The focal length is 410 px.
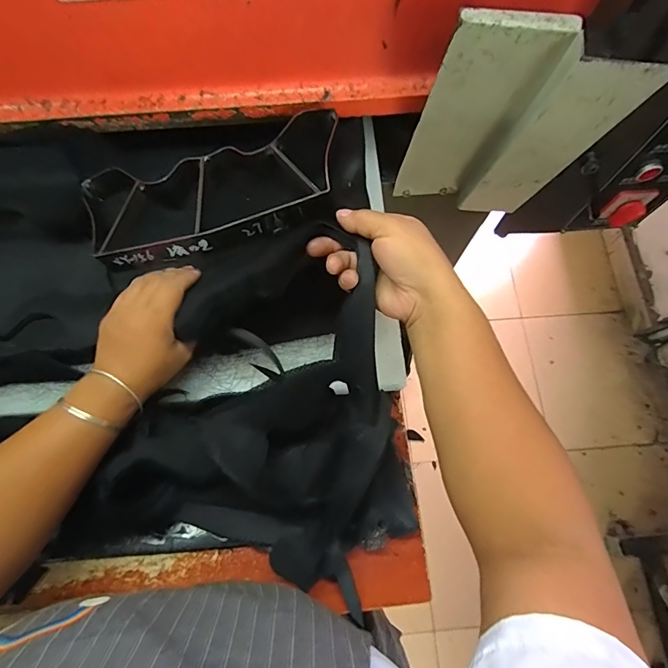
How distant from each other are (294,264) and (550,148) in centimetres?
32.1

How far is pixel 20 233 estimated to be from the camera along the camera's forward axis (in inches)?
18.38

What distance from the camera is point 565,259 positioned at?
5.523ft

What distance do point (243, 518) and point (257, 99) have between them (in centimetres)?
45.4

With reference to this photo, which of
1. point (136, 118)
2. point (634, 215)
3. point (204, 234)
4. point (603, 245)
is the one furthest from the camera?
point (603, 245)

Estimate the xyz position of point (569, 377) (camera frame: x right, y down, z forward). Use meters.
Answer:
(0.883, 0.163, 1.540)

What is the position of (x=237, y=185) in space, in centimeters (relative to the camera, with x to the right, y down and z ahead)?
(-11.0, -17.0, 46.9)

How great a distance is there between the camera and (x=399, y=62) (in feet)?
1.47

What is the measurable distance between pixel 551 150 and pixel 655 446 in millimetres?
1462

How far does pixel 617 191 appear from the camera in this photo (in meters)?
0.60

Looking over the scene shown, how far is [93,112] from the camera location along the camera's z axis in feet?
1.50

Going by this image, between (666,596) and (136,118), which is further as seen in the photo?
(666,596)

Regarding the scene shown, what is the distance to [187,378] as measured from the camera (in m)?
0.46

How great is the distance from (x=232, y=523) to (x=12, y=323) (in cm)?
31.4

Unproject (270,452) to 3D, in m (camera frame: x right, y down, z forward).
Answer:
(-0.064, 0.120, 0.416)

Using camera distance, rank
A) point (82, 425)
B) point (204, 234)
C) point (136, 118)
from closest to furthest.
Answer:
point (82, 425), point (204, 234), point (136, 118)

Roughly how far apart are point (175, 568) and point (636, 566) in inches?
60.83

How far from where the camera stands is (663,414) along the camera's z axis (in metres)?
1.52

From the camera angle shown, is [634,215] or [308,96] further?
[634,215]

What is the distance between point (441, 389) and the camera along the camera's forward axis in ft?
1.09

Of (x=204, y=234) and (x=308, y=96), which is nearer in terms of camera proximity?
(x=204, y=234)

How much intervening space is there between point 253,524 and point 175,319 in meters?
0.22

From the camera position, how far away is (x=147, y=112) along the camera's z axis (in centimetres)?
45.8
